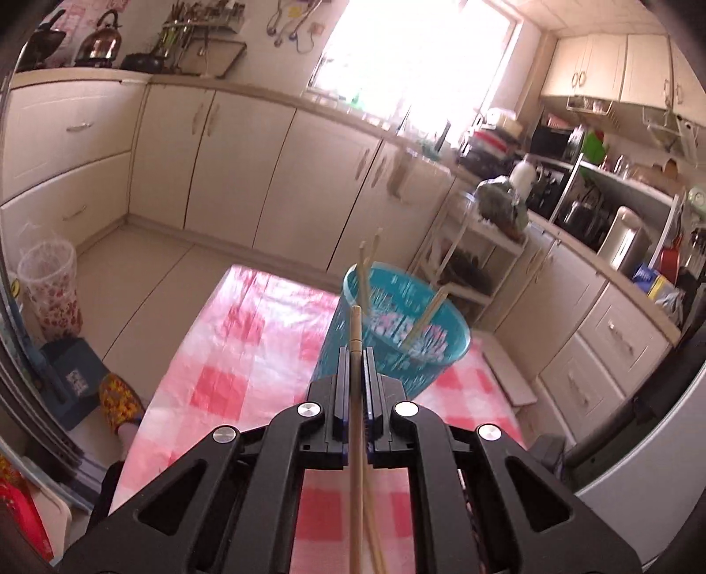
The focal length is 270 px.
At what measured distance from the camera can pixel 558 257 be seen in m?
0.856

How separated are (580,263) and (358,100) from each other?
1.452m

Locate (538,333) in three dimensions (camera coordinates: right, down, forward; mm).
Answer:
(745, 182, 879)

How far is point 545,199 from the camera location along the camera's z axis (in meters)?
1.109

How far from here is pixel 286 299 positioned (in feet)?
1.412

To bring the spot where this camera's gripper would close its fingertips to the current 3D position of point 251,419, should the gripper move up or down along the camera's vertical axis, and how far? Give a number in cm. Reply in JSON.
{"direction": "down", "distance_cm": 10.2}

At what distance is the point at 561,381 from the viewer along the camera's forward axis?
709 millimetres

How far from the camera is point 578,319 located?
0.712 metres

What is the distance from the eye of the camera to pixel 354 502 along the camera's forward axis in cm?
9.1

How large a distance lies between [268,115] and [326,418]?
1.140 meters

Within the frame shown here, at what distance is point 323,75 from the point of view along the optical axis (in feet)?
4.127

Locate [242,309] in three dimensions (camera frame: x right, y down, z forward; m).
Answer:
(-0.155, 0.032, 0.366)

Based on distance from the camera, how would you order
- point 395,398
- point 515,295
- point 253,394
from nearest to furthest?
point 395,398
point 253,394
point 515,295

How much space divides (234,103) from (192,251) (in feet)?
2.318

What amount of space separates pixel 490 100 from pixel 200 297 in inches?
79.74

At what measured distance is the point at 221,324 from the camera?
32.5 cm

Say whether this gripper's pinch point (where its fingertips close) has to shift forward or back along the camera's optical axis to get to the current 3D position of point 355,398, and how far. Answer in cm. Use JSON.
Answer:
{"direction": "back", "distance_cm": 2.2}

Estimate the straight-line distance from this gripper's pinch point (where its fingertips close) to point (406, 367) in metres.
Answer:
0.078

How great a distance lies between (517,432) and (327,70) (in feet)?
5.993

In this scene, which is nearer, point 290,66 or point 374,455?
point 374,455

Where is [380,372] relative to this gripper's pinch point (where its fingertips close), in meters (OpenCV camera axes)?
(0.023, 0.031, 0.071)

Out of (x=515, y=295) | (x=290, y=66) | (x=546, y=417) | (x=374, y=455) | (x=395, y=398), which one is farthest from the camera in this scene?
(x=290, y=66)

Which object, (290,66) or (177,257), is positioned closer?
(177,257)

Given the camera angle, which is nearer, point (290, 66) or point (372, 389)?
point (372, 389)

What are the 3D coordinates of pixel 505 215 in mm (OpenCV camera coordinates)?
(601, -278, 913)

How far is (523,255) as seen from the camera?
104.4 cm

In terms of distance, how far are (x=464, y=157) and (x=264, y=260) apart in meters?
1.277
